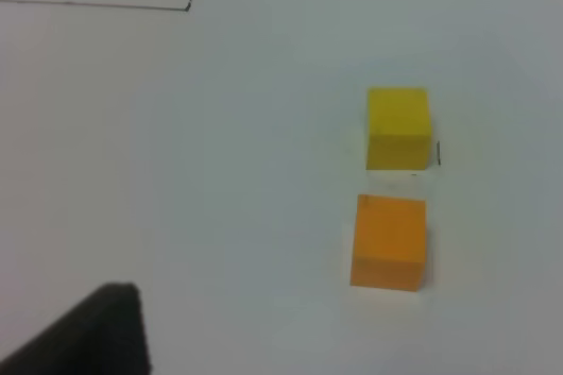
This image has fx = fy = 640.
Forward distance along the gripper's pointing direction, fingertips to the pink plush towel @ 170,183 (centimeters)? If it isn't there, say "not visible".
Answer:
not visible
